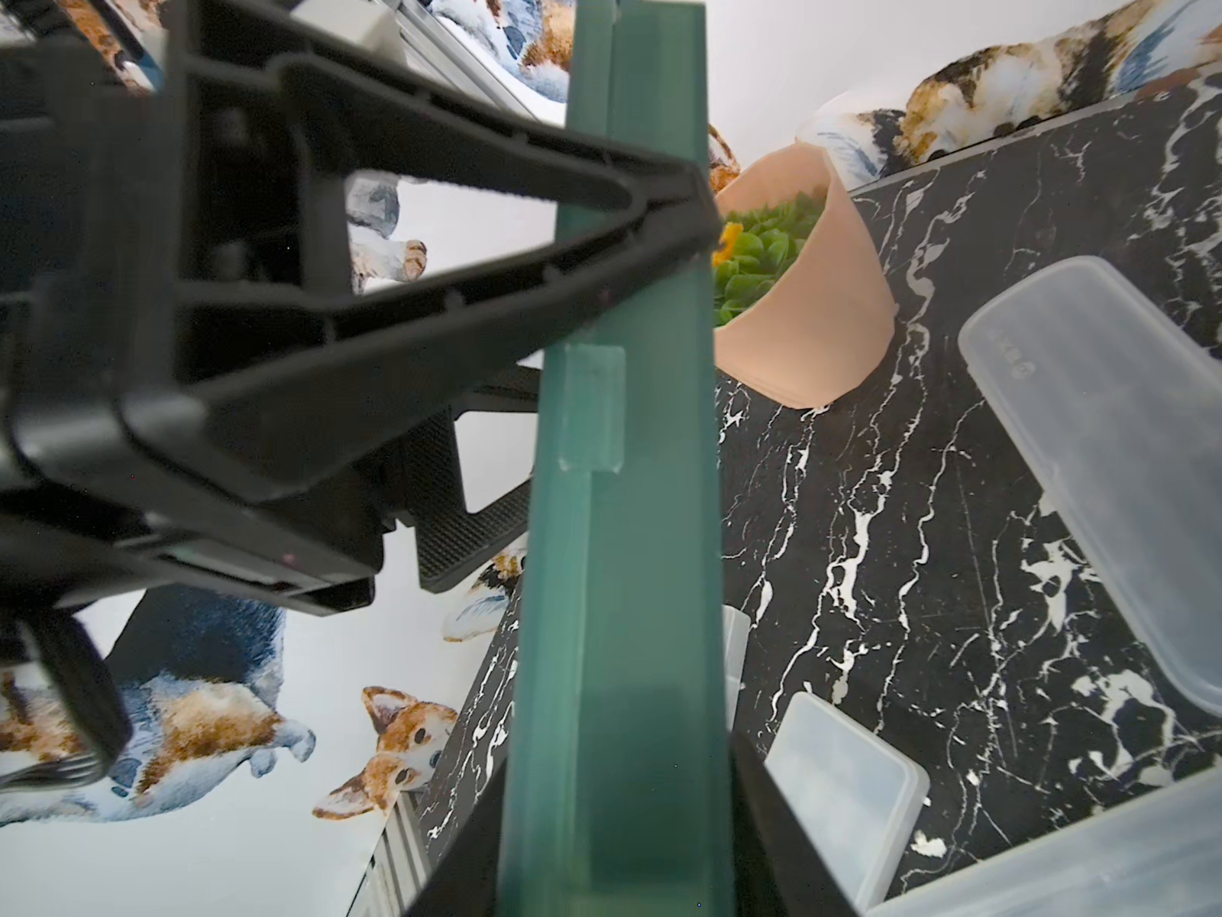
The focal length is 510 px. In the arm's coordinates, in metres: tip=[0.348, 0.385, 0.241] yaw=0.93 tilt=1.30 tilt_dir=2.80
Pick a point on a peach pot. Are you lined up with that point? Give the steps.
Peach pot: at (817, 318)
Where the gripper would land if it went straight down: (1018, 856)
Gap right in the image ≈ 0.021 m (measured parallel to the ground, though from here the point appears left of the landing spot)
Gap up in the image ≈ 0.231 m
Image right, in the arm's axes = (cos(yaw), sin(yaw)) = (cos(0.93), sin(0.93)) = (0.598, 0.802)
Image up, in the arm's axes = (-sin(yaw), cos(yaw)) = (-0.802, 0.598)
Move = gap right * image right + gap up * image up = 0.021 * (0.598, 0.802) + 0.231 * (-0.802, 0.598) = (-0.173, 0.155) m
New position = tip + move = (0.348, 0.385) + (-0.173, 0.155) = (0.175, 0.540) m
Length of the move = sqrt((-0.173)^2 + 0.155^2) = 0.232 m
Lined up (within 0.02 m)? 0.232 >= 0.02, so no
